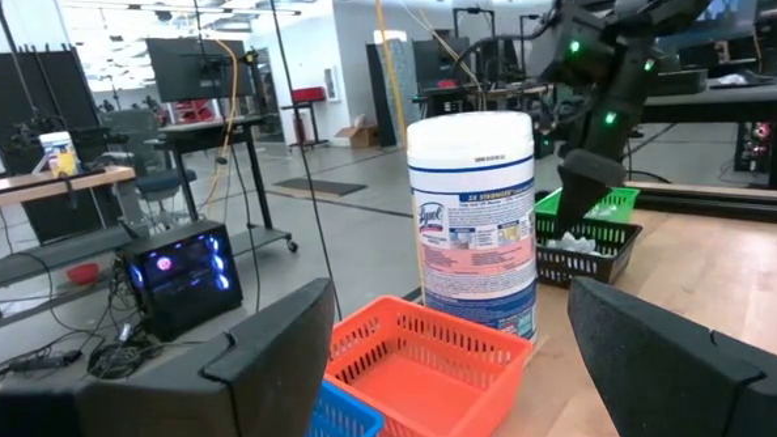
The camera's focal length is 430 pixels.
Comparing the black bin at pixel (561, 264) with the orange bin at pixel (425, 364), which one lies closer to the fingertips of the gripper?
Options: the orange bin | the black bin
the orange bin
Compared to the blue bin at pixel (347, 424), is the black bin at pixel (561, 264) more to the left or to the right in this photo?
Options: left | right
right
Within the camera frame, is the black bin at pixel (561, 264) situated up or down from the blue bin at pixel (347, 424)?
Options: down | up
up
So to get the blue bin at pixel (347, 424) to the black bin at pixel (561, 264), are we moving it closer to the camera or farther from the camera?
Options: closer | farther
farther
